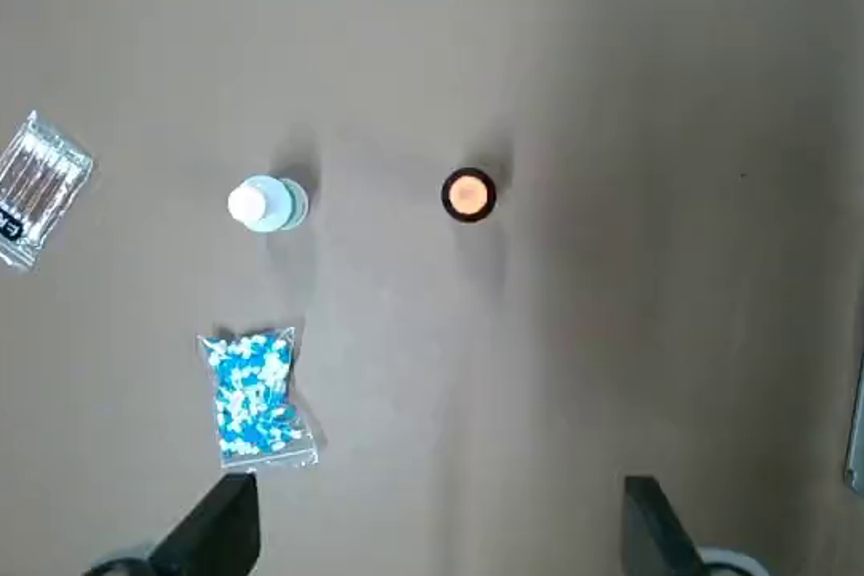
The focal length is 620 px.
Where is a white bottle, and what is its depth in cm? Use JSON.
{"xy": [267, 203], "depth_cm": 47.7}
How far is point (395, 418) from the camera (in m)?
0.592
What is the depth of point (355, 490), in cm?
60.0
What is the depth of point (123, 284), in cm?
57.4
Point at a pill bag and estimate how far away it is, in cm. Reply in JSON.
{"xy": [262, 428], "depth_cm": 58.3}
